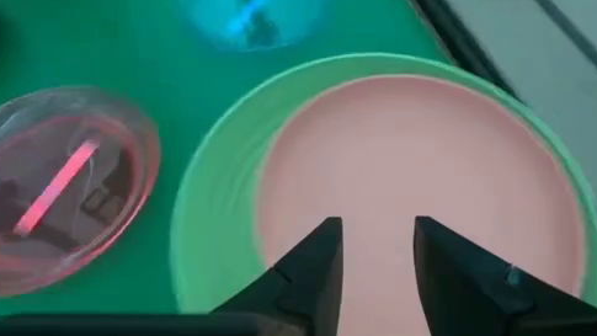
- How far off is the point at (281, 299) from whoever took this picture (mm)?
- 63 millimeters
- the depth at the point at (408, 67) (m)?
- 0.287 meters
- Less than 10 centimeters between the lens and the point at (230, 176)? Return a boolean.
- False
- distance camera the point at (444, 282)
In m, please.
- 0.080 meters
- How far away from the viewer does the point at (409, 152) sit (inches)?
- 10.6 inches
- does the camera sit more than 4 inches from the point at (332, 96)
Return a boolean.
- True
